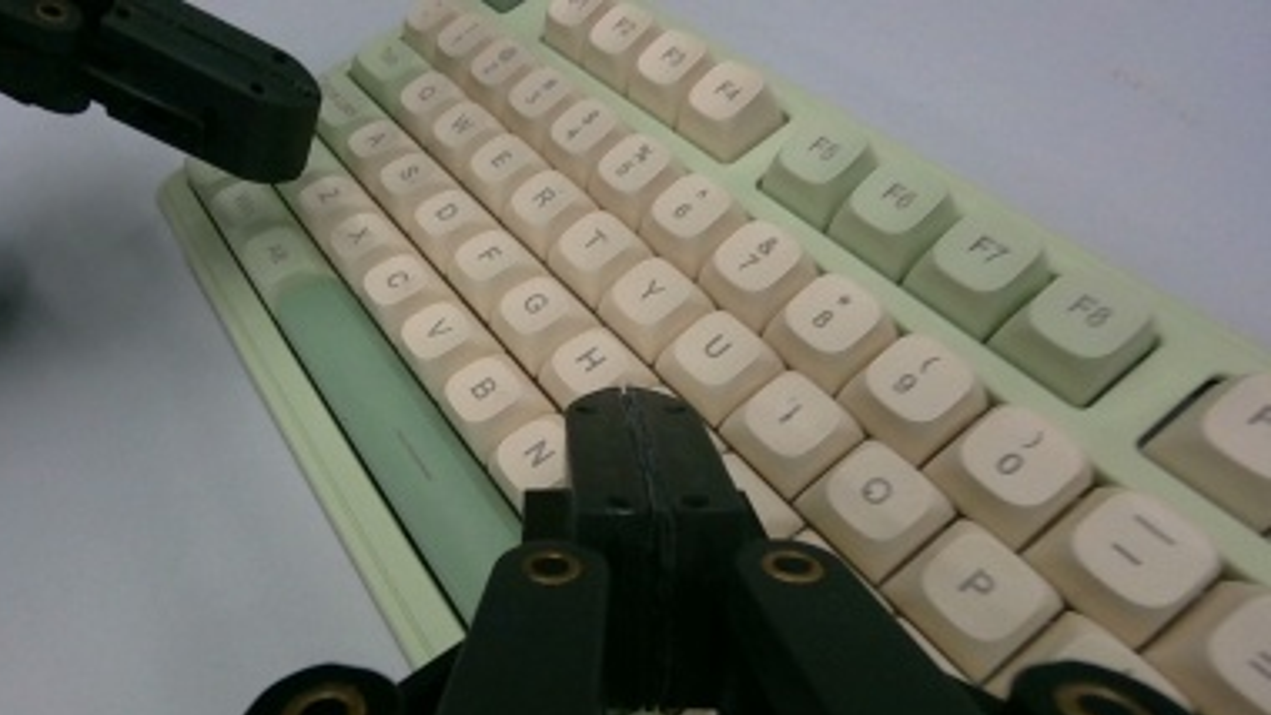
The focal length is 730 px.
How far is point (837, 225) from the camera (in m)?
0.14
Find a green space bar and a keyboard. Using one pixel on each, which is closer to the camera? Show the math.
Green space bar: at (449, 509), depth ≈ 13.1 cm
Keyboard: at (583, 215), depth ≈ 16.0 cm
Compare the depths: 13.1 < 16.0
Closer: green space bar
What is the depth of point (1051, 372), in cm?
12.0
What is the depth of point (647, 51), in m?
0.17
